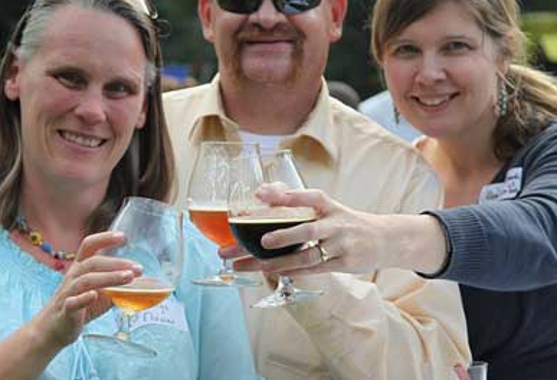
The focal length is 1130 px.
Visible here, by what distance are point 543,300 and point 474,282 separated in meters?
0.81

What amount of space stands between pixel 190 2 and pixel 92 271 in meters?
15.6

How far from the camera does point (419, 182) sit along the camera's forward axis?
126 inches

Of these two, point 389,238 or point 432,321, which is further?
point 432,321

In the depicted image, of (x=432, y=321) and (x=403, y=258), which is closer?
(x=403, y=258)

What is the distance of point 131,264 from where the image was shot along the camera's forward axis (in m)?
2.10

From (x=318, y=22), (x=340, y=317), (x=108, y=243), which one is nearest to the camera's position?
(x=108, y=243)

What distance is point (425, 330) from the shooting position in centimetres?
281

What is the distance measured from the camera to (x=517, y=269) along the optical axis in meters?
2.53

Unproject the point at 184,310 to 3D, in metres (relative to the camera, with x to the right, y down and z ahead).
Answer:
(-0.21, 0.28, 2.59)

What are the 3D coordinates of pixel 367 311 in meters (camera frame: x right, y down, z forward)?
(0.21, 0.28, 2.64)

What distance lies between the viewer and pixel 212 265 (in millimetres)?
2699

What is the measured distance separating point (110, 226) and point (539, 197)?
1029 mm

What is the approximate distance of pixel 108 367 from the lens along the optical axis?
244 cm

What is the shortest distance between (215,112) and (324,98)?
1.09ft

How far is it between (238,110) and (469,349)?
100 cm

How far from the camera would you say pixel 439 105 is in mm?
3349

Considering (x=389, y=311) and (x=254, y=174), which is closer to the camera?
(x=254, y=174)

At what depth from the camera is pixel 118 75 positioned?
2.53 metres

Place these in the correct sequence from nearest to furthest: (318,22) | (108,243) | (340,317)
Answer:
(108,243) → (340,317) → (318,22)

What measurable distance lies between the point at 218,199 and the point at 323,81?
1.23 m

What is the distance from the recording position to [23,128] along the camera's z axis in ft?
8.50

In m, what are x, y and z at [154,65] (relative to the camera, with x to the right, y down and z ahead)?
(-0.29, -0.30, 2.68)
